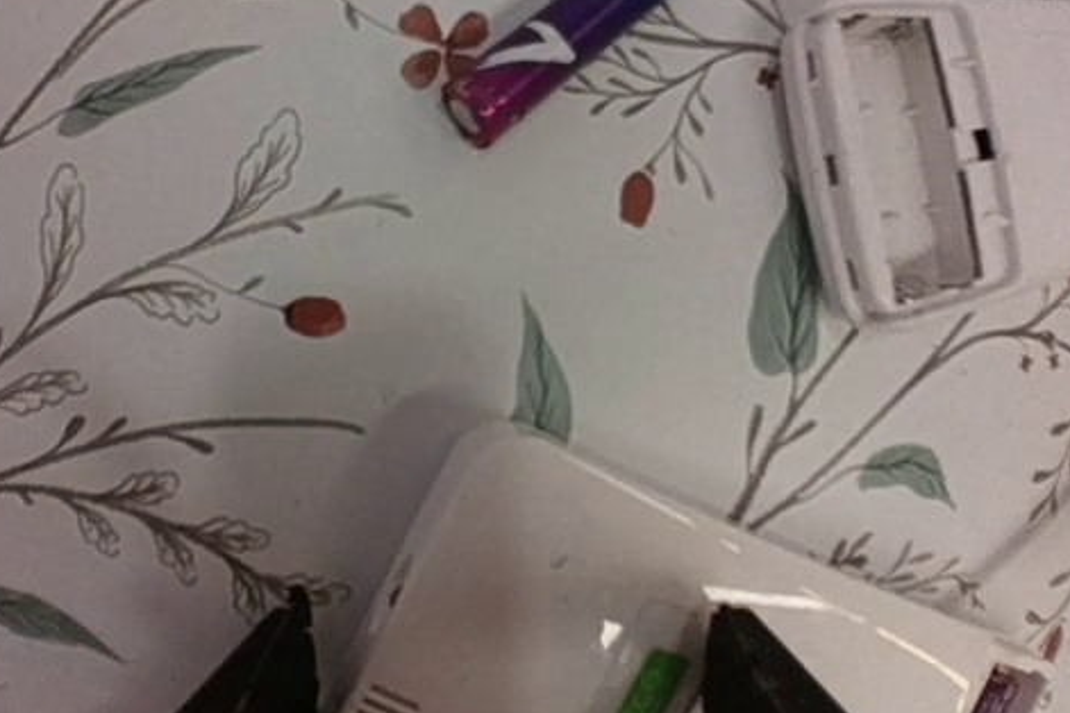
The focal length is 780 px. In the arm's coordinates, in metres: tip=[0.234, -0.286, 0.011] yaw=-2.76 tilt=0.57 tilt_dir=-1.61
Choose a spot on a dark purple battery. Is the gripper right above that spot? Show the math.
Dark purple battery: pixel (596, 12)
Spot straight below the gripper: (509, 646)
Offset right in the image: about 0.014 m
Offset up in the image: about 0.086 m
Image right, in the arm's axes = (cos(yaw), sin(yaw)) = (cos(-2.76), sin(-2.76)) = (-0.928, -0.372)
Image up, in the arm's axes = (-sin(yaw), cos(yaw)) = (0.372, -0.928)
Move = offset right * image right + offset up * image up = 0.014 * (-0.928, -0.372) + 0.086 * (0.372, -0.928) = (0.019, -0.085) m
New position = tip + move = (0.234, -0.286) + (0.019, -0.085) = (0.253, -0.371) m
Length of the move = sqrt(0.019^2 + (-0.085)^2) = 0.087 m
Lined up (within 0.02 m)? 0.087 >= 0.02, so no
